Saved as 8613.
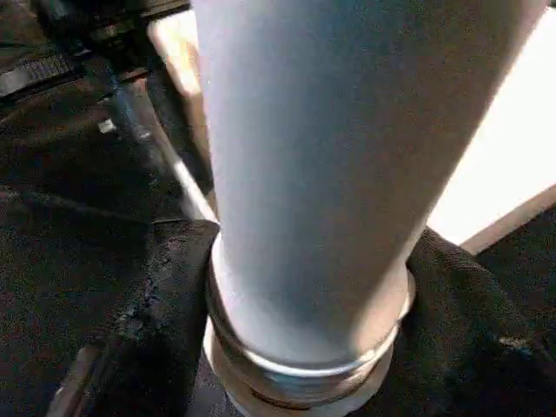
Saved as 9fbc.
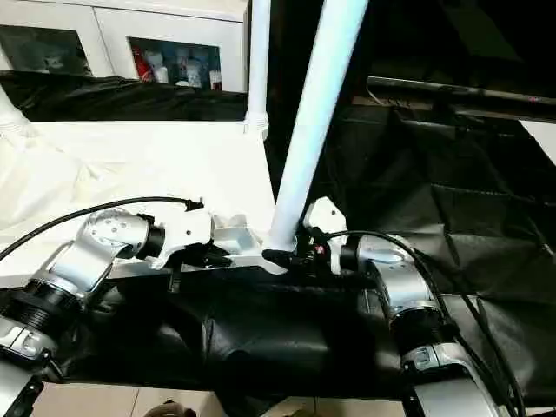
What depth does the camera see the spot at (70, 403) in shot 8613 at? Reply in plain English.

The picture puts the spot at (70, 403) in shot 8613 at a depth of 0.052m.

